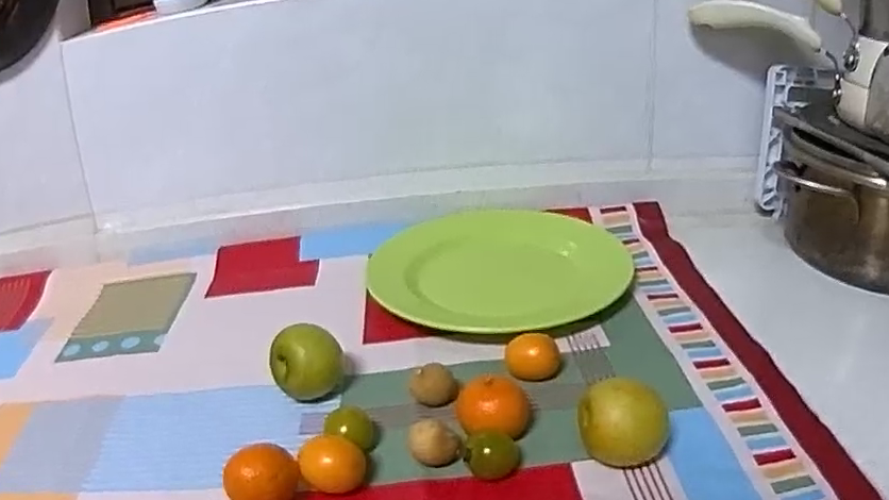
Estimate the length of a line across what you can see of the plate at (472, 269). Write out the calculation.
Physical size ≈ 21.6 cm
Edge pixels: (367, 272), (632, 272)
Size in the image = 632 - 367 = 265 px
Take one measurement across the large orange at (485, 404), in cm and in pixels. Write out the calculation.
Physical size ≈ 4.3 cm
Edge pixels: (454, 402), (530, 408)
Size in the image = √((530 - 454)² + (408 - 402)²) = 76 px
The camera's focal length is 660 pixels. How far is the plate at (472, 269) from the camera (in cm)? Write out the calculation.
Depth = focal length · physical size / size in the image = 660 · 21.6 / 265 = 53.8 cm
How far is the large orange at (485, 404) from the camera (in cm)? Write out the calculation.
Depth = focal length · physical size / size in the image = 660 · 4.3 / 76 = 37.3 cm
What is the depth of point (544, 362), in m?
0.417
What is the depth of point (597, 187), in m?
0.651
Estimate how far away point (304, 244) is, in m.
0.602
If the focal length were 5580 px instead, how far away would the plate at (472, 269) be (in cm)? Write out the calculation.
Depth = focal length · physical size / size in the image = 5580 · 21.6 / 265 = 454.8 cm
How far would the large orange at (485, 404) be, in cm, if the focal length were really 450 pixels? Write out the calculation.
Depth = focal length · physical size / size in the image = 450 · 4.3 / 76 = 25.5 cm
